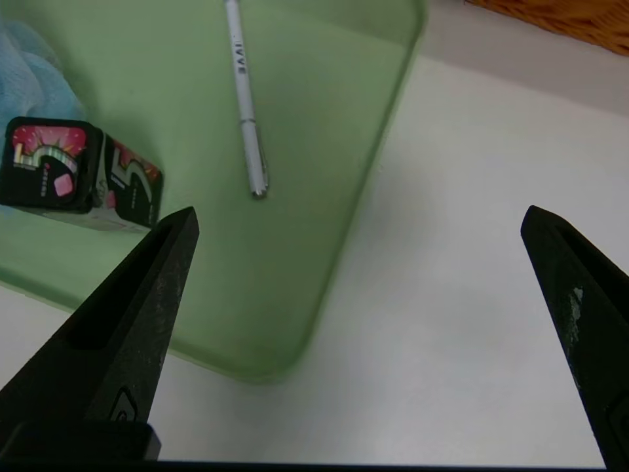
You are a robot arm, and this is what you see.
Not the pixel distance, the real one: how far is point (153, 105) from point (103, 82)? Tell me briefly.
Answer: Measured in 3D, the distance from point (153, 105) to point (103, 82) is 1.5 in.
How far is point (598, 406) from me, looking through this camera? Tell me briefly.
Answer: Seen from the camera, point (598, 406) lies at a depth of 3.2 in.
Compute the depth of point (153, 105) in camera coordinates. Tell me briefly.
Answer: The distance from the camera to point (153, 105) is 10.9 in.
